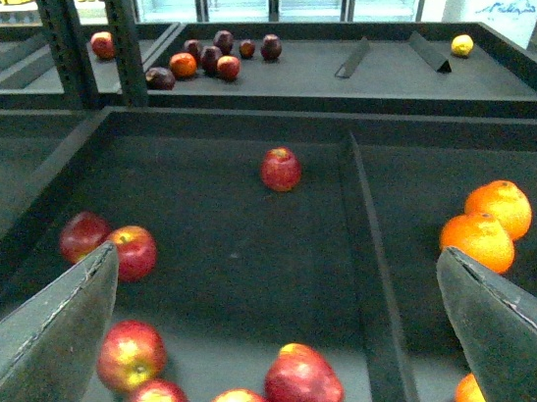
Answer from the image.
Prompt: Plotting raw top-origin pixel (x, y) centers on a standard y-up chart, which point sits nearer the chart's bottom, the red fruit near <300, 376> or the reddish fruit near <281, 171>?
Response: The reddish fruit

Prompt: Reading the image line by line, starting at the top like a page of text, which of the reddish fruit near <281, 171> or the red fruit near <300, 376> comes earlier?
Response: The reddish fruit

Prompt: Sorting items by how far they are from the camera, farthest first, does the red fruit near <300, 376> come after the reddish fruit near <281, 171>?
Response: Yes

